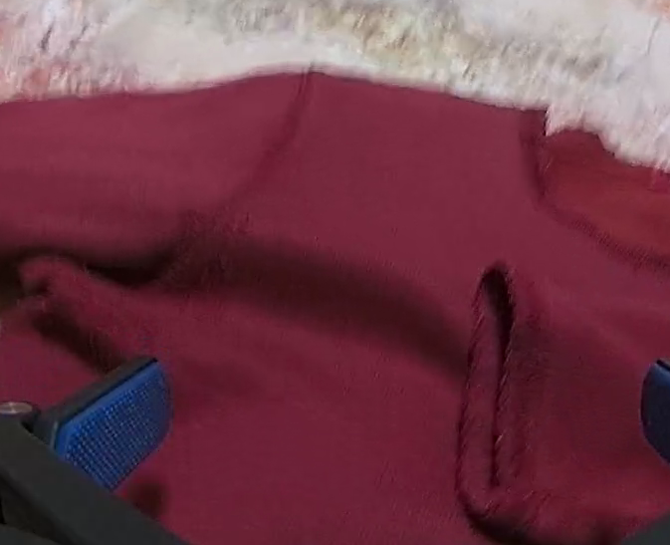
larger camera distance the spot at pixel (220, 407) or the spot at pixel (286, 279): the spot at pixel (286, 279)
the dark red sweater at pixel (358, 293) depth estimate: 8.9 inches
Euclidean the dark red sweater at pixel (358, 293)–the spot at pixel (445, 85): 7.6 inches
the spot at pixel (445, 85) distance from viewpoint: 15.0 inches
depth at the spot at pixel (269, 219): 9.4 inches
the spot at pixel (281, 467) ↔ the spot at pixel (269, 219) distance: 3.4 inches
